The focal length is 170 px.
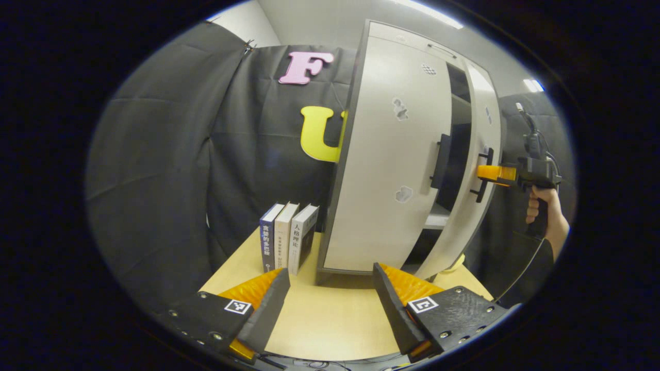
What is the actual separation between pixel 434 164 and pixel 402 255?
33.9 centimetres

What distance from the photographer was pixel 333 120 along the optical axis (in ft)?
2.859

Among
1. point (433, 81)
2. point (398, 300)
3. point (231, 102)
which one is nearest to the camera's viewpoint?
point (398, 300)

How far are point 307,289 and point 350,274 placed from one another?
20.2cm

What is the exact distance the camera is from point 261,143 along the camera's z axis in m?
0.866

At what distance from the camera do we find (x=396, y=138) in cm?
36.4

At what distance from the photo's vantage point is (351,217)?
16.78 inches

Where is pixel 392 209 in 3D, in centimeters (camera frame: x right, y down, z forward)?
(16.8, 6.4, 41.6)

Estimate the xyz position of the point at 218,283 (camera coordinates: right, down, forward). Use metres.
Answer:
(-0.401, 0.393, 0.398)

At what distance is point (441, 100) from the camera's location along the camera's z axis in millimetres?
320

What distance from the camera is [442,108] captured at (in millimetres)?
327

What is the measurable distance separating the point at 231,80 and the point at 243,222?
1.093 meters

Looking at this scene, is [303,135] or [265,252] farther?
[303,135]

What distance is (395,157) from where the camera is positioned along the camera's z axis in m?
0.377

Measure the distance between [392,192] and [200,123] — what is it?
38.73 inches

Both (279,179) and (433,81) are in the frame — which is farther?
(279,179)

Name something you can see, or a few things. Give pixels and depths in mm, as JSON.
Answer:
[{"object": "shoe cabinet", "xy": [392, 170], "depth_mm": 387}]

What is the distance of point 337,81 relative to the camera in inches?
32.17
